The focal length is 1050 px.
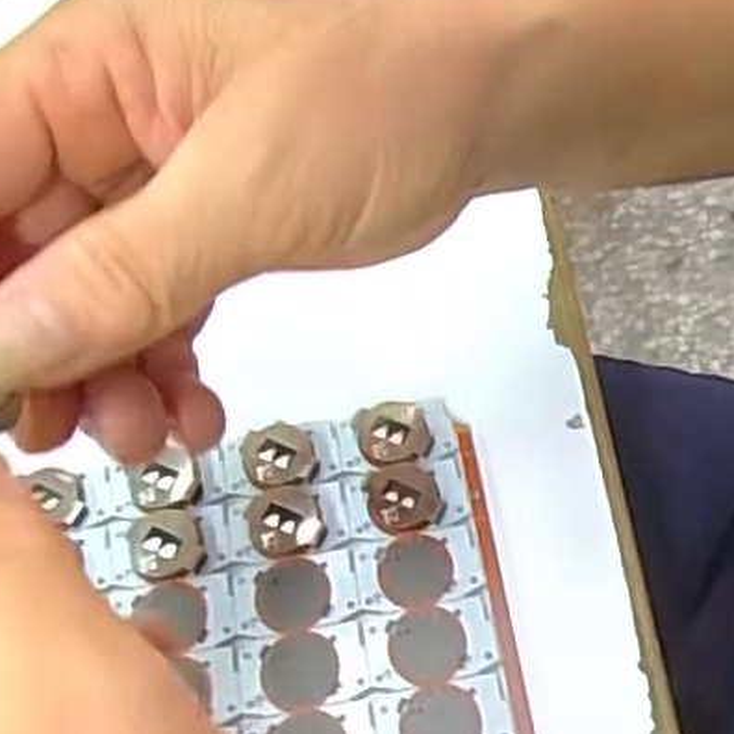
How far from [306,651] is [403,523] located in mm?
38

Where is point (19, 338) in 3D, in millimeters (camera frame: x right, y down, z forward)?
(-57, -5, 177)

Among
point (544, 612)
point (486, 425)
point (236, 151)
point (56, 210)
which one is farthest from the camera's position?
point (486, 425)

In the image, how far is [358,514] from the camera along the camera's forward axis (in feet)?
0.879

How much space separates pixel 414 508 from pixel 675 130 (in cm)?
11.3

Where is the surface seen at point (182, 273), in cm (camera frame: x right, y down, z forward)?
(-3.0, -1.6, 17.7)

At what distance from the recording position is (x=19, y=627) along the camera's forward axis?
133 mm

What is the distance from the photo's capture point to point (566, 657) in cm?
24.6

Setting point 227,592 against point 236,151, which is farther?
point 227,592

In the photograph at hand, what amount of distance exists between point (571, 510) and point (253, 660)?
3.36 inches

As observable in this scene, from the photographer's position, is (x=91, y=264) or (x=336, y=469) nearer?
(x=91, y=264)

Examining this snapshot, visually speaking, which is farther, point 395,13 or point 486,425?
point 486,425

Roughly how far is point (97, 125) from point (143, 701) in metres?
0.101

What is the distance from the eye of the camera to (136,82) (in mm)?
181

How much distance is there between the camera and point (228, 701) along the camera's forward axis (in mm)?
252

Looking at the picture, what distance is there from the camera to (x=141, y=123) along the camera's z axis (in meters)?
0.184

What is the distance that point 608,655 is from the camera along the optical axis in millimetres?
245

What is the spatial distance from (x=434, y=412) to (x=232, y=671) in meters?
0.081

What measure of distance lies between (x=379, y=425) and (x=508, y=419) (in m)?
0.035

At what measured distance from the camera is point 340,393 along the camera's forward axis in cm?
28.6

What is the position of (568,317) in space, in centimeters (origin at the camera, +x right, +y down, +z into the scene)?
(5.7, -1.4, 29.4)

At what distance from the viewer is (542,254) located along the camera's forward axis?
0.300 m

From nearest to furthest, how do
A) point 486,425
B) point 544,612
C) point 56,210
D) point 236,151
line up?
1. point 236,151
2. point 56,210
3. point 544,612
4. point 486,425
